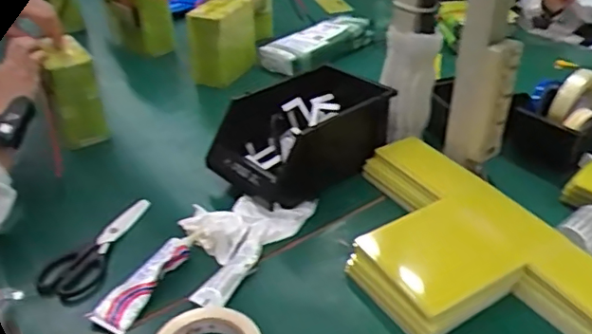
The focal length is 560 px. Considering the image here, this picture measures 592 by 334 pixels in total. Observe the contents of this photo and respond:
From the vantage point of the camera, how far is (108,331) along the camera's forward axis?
0.590 m

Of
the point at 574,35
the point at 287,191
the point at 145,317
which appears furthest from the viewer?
the point at 574,35

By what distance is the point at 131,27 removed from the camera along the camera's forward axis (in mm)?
1085

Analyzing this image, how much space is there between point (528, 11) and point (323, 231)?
1.106m

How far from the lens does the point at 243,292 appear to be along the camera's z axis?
63.8 cm

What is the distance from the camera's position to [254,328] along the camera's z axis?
0.575 meters

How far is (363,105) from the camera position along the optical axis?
78.1cm

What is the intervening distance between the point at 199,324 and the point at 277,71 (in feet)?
2.051

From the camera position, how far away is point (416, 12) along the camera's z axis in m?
0.779

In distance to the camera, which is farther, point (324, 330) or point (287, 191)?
point (287, 191)

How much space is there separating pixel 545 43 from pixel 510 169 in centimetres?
60.8

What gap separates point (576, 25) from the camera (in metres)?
1.500

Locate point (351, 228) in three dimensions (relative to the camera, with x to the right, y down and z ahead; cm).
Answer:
(7.4, 8.2, 74.9)

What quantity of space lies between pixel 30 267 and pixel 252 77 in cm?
57.3

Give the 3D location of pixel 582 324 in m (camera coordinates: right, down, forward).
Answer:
(0.305, 0.168, 0.598)

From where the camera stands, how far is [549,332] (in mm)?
608

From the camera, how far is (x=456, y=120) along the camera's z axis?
80.5 centimetres

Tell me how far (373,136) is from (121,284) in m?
0.405

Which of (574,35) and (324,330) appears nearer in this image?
(324,330)

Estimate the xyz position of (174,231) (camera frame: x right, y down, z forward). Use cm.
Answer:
(-15.3, 8.2, 70.5)

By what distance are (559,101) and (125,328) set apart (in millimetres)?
686

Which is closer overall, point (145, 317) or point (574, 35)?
point (145, 317)

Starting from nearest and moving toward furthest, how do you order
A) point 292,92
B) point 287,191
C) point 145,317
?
point 145,317, point 287,191, point 292,92
